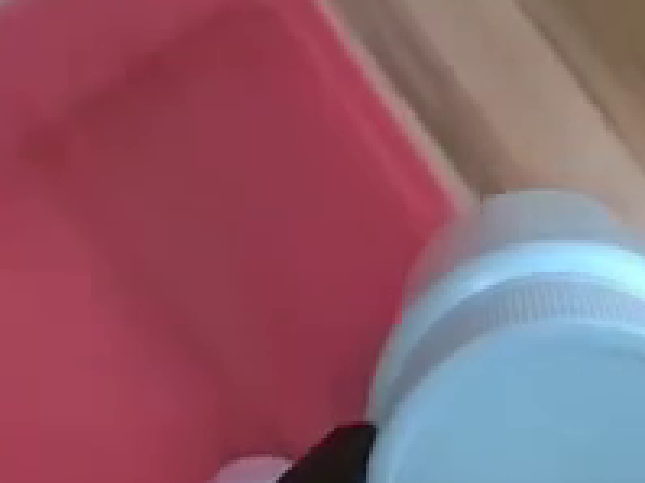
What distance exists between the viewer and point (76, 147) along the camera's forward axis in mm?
322

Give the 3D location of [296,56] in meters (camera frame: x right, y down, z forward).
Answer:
(-0.006, -0.054, 0.314)

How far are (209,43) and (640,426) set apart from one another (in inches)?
9.90

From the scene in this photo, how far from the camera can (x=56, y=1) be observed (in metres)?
0.322

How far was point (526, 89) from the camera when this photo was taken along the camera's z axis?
0.306m

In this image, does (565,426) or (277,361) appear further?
(277,361)

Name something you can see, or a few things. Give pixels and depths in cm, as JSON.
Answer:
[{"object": "pill bottle", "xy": [559, 455], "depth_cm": 8.5}]

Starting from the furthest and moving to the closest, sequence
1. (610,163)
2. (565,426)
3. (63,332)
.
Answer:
(63,332), (610,163), (565,426)

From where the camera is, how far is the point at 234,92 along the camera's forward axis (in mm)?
317

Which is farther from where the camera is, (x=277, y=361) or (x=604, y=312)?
(x=277, y=361)

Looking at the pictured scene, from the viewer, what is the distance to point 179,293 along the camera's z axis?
0.320 metres

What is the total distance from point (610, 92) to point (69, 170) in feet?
0.529

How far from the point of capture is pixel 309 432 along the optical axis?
1.038 feet

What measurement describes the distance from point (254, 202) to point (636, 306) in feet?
0.764

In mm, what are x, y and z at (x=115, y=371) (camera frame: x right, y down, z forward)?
(-60, 39, 323)

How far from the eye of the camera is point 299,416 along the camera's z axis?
12.47 inches

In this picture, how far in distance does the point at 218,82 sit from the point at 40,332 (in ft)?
0.300

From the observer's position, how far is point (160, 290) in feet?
1.053
